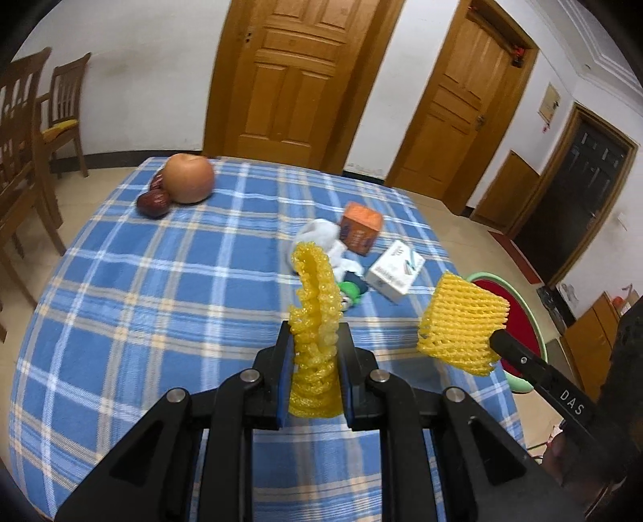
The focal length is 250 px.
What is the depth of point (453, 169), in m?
2.011
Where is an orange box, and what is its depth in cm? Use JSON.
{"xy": [360, 225], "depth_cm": 28.5}
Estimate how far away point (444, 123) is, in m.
1.645
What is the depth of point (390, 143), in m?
1.554
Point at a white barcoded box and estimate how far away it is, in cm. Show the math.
Position in the image: (396, 269)
Edge pixels: (378, 257), (412, 283)
Span in pixels = sqrt((412 - 378)^2 + (283 - 257)^2) = 43 px
True span ≈ 5.0 cm
Depth = focal length * true span / span in pixels = 250 * 5.0 / 43 = 29.1 cm
